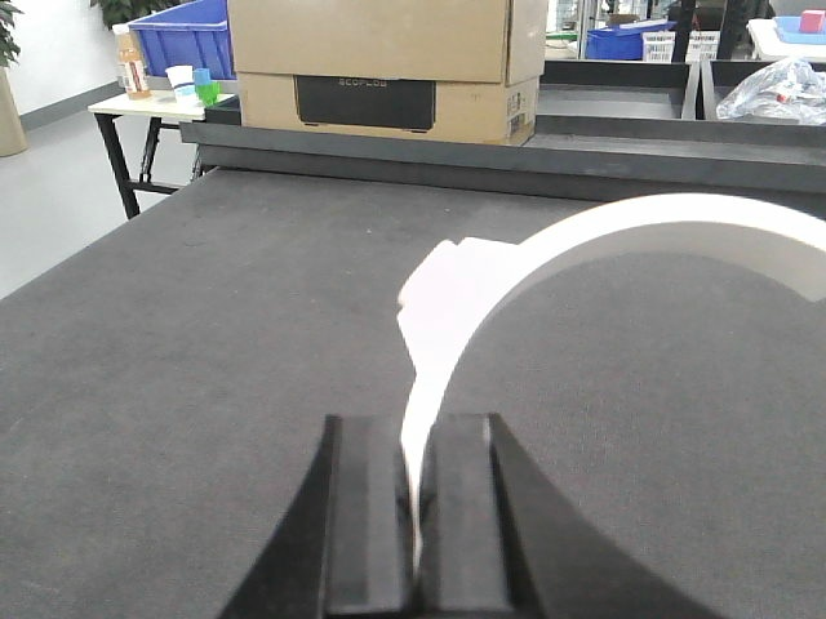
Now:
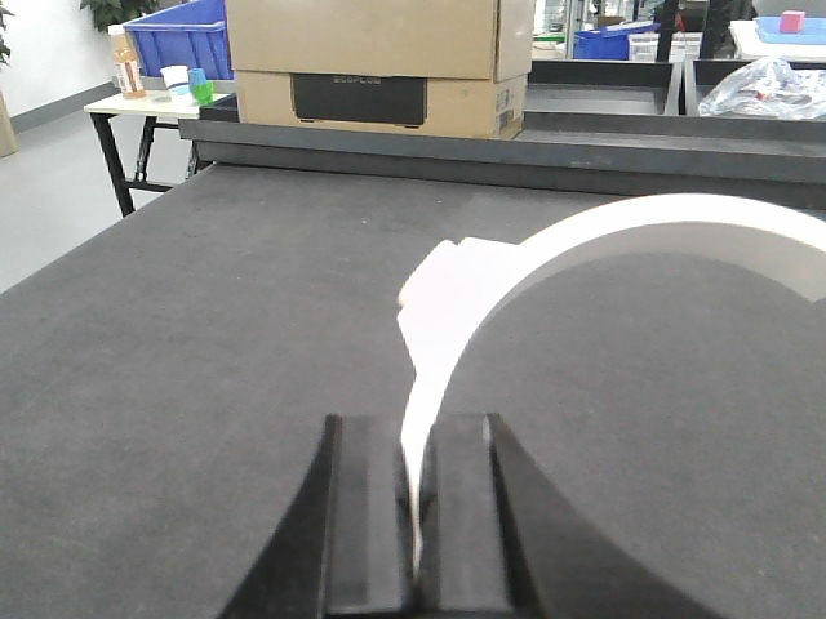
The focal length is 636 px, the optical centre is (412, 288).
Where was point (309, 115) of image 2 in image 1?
[313, 119]
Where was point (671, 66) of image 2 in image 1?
[688, 66]
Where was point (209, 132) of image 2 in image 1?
[211, 135]
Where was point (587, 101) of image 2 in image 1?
[601, 103]
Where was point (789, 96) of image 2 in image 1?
[810, 98]
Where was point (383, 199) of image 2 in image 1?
[389, 207]
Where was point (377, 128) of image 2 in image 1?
[383, 132]
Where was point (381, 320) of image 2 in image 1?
[384, 337]
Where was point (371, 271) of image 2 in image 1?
[374, 285]
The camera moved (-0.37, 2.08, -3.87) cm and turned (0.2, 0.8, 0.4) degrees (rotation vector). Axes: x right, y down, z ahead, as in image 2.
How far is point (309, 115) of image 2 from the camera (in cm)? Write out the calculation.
Match in image 1: (313, 119)
Lens distortion: small
With the camera's turn undone = (313, 119) rotated by (-0.2, -0.8, -0.4) degrees = (303, 122)
Disparity in y = 122 − 115 = 7 px, too small to triangulate
Depth ≈ 110.1 cm
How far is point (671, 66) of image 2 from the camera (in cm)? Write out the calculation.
Match in image 1: (688, 66)
Lens distortion: small
With the camera's turn undone = (688, 66) rotated by (-0.2, -0.8, -0.4) degrees = (676, 68)
Disparity in x = 676 − 671 = 5 px, too small to triangulate
Depth ≈ 167.9 cm
